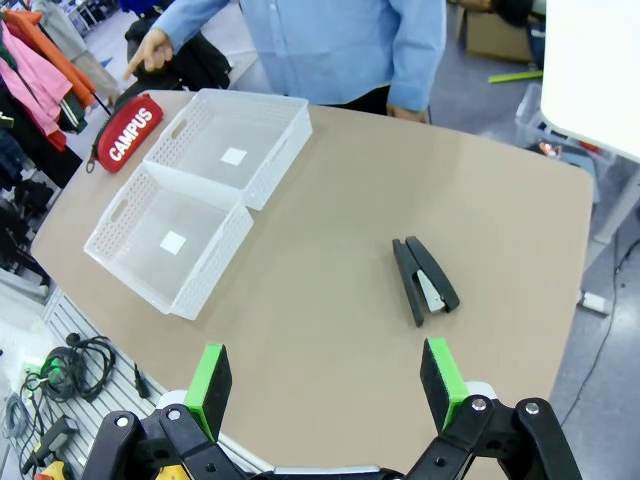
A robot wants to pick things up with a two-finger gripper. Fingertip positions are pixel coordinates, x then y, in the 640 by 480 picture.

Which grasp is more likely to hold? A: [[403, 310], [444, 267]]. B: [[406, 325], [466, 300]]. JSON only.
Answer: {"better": "A", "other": "off_balance"}

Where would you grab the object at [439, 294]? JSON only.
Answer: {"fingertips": [[397, 290], [447, 269]]}

